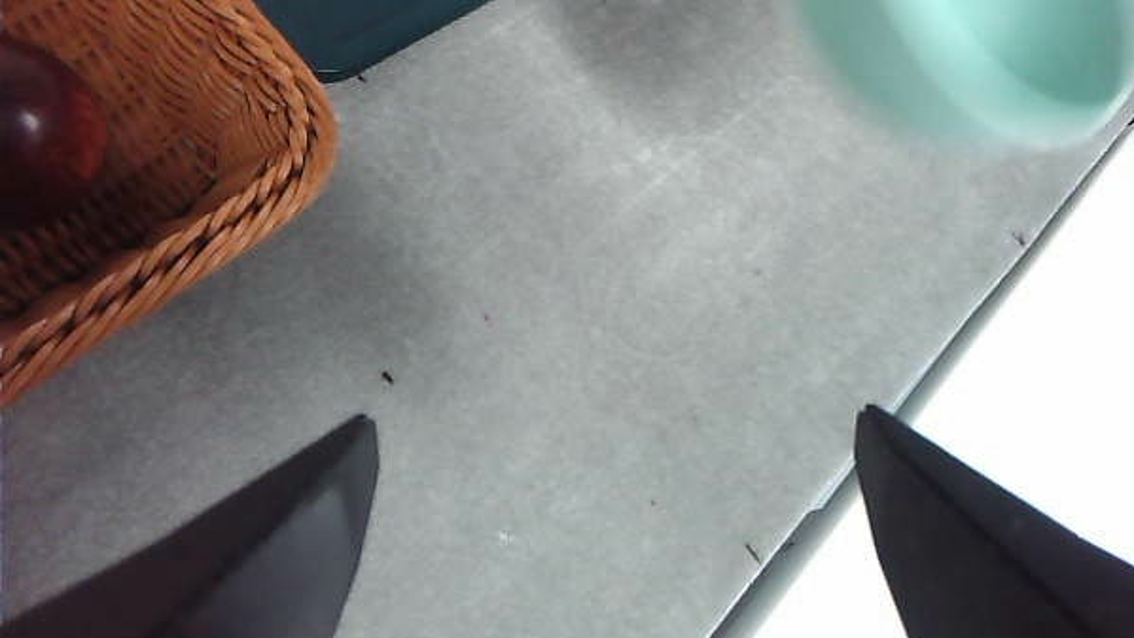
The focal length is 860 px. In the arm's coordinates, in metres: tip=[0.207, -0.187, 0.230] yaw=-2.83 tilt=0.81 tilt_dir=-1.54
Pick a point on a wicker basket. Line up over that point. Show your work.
Wicker basket: pixel (216, 112)
Spot straight below the gripper: (457, 537)
Error right in the image: about -0.097 m
Error up in the image: about 0.133 m
Image right, in the arm's axes = (cos(yaw), sin(yaw)) = (cos(-2.83), sin(-2.83)) = (-0.952, -0.307)
Image up, in the arm's axes = (-sin(yaw), cos(yaw)) = (0.307, -0.952)
Move = error right * image right + error up * image up = -0.097 * (-0.952, -0.307) + 0.133 * (0.307, -0.952) = (0.133, -0.097) m
New position = tip + move = (0.207, -0.187) + (0.133, -0.097) = (0.340, -0.284) m
Length of the move = sqrt(0.133^2 + (-0.097)^2) = 0.165 m
Lined up before the move (within 0.02 m)? 0.165 >= 0.02, so no
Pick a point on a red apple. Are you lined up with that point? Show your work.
Red apple: pixel (52, 122)
Spot straight below the gripper: (457, 537)
Error right in the image: about -0.132 m
Error up in the image: about 0.106 m
Image right, in the arm's axes = (cos(yaw), sin(yaw)) = (cos(-2.83), sin(-2.83)) = (-0.952, -0.307)
Image up, in the arm's axes = (-sin(yaw), cos(yaw)) = (0.307, -0.952)
Move = error right * image right + error up * image up = -0.132 * (-0.952, -0.307) + 0.106 * (0.307, -0.952) = (0.158, -0.060) m
New position = tip + move = (0.207, -0.187) + (0.158, -0.060) = (0.365, -0.247) m
Length of the move = sqrt(0.158^2 + (-0.060)^2) = 0.169 m
Lined up (within 0.02 m)? 0.169 >= 0.02, so no
